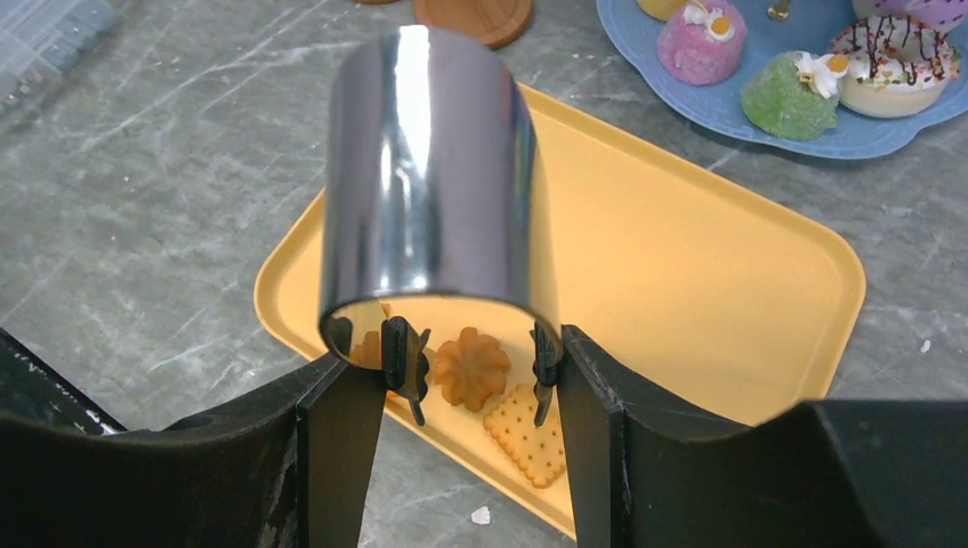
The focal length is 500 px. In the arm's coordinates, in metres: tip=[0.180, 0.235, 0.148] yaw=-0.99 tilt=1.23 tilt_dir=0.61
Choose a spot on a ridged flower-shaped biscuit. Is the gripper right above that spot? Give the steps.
Ridged flower-shaped biscuit: at (472, 365)
Spot straight below the gripper: (474, 333)
Offset right in the picture ~ -0.017 m
Offset up in the picture ~ 0.012 m (measured parallel to the ground, though from here the point appears below the landing spot)
Picture right, in the arm's axes = (cos(yaw), sin(yaw)) = (cos(-0.99), sin(-0.99)) = (0.549, -0.836)
Picture up, in the arm's axes = (-sin(yaw), cos(yaw)) = (0.836, 0.549)
Move = offset right * picture right + offset up * picture up = -0.017 * (0.549, -0.836) + 0.012 * (0.836, 0.549) = (0.001, 0.021) m
New position = tip + move = (0.180, 0.235) + (0.001, 0.021) = (0.181, 0.256) m
Length of the move = sqrt(0.001**2 + 0.021**2) = 0.021 m
Lined up (within 0.02 m)? 0.021 >= 0.02, so no
